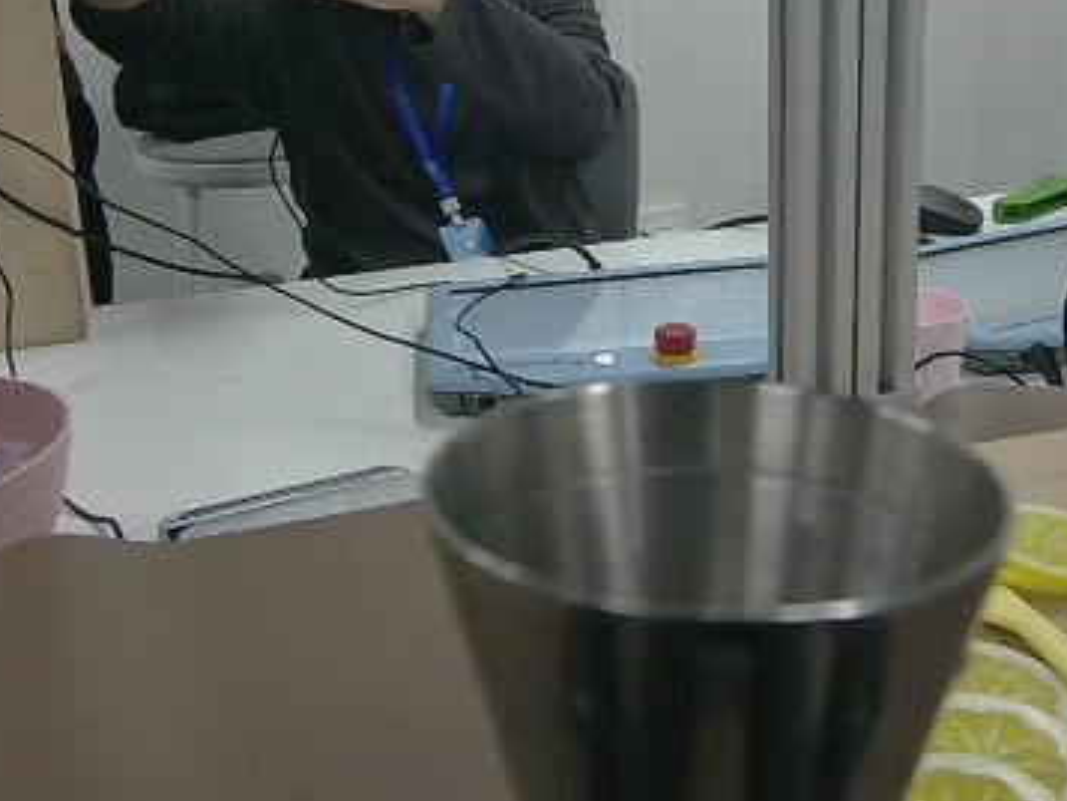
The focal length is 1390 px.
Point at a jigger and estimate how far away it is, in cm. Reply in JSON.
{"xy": [727, 784], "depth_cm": 15.1}
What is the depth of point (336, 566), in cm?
55.1
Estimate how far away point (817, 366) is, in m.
0.615
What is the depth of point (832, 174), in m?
0.595
